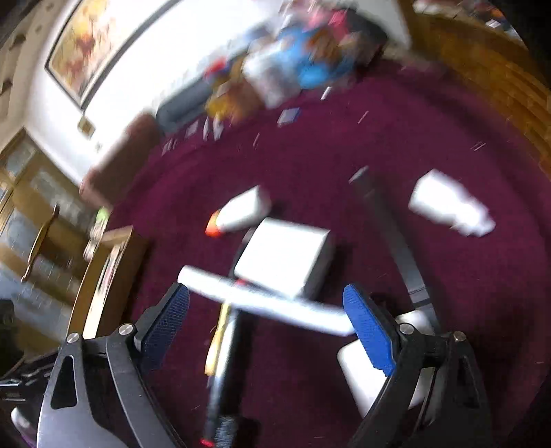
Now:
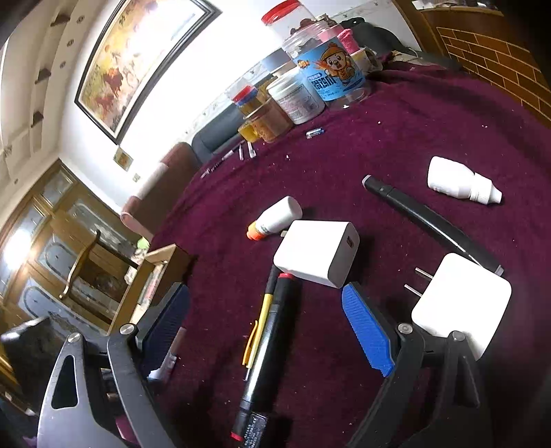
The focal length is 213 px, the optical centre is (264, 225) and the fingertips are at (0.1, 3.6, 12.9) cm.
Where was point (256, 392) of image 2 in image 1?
[221, 399]
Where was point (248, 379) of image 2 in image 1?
[210, 386]
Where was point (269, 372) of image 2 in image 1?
[233, 379]
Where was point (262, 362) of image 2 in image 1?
[225, 370]
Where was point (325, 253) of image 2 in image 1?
[300, 265]
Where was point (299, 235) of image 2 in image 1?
[269, 239]
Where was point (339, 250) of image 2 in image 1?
[314, 263]
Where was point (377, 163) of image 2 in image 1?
[354, 163]
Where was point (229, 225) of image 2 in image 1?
[189, 211]
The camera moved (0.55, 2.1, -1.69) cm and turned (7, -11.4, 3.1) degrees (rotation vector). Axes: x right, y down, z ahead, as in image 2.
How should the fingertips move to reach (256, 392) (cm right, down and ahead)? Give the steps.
Same point in image 1: (221, 399)
Lens distortion: too large to triangulate
Depth by eye ≈ 11.9 cm
Right of the camera ≈ -0.6 cm
Down from the camera ≈ 12.0 cm
Offset = (right, down, depth) - fingertips = (-0.6, 12.0, 11.9) - (0.1, 3.6, 12.9) = (-0.7, 8.4, -1.0) cm
Between the fingers? no
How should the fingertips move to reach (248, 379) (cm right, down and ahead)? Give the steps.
Same point in image 1: (210, 386)
Lens distortion: too large to triangulate
Depth by eye ≈ 12.8 cm
Right of the camera ≈ -1.2 cm
Down from the camera ≈ 11.4 cm
Offset = (right, down, depth) - fingertips = (-1.2, 11.4, 12.8) - (0.1, 3.6, 12.9) = (-1.3, 7.8, -0.1) cm
Between the fingers? no
